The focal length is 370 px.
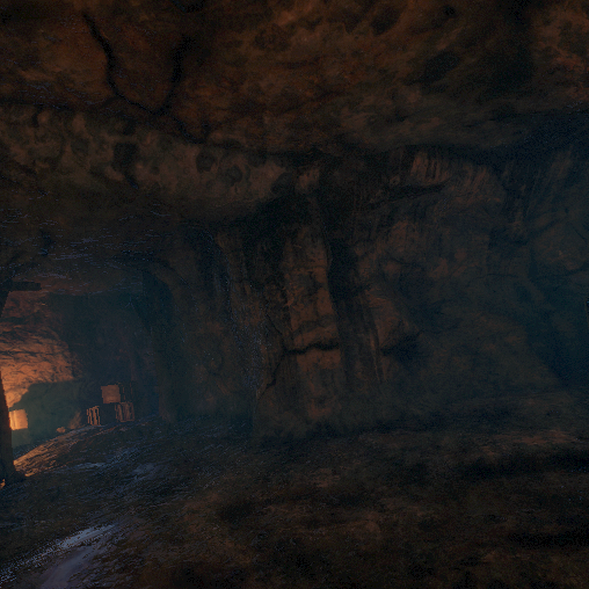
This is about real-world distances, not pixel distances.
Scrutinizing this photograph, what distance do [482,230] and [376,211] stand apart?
11.4ft

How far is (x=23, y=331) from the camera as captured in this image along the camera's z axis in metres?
12.2

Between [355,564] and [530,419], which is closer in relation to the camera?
[355,564]

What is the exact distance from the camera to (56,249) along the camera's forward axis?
7.60m

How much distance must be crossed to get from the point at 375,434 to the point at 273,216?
4.38m

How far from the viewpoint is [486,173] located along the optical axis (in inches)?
330

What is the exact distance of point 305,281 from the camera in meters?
6.99

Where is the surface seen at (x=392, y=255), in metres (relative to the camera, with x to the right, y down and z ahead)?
(2.36, -0.90, 8.94)

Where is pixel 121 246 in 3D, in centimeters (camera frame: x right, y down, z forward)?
(-378, -102, 831)

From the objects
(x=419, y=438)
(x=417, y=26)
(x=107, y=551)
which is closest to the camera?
(x=107, y=551)

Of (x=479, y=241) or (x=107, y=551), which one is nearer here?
(x=107, y=551)

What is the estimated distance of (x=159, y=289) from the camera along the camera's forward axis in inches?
459

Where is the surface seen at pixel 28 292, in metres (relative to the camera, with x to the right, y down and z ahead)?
(-7.85, -0.01, 11.21)

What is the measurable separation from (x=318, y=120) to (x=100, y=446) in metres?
9.05

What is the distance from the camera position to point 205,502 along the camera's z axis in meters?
4.51

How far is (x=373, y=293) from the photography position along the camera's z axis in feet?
26.3

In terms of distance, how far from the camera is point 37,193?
211 inches

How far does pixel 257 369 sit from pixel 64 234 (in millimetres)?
4448

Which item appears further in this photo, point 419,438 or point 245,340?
point 245,340

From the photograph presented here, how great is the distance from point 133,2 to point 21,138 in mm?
2256

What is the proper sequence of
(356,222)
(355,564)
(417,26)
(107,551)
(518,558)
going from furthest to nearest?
(356,222) → (417,26) → (107,551) → (355,564) → (518,558)

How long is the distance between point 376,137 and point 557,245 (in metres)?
6.26

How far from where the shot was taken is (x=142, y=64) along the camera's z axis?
444 centimetres
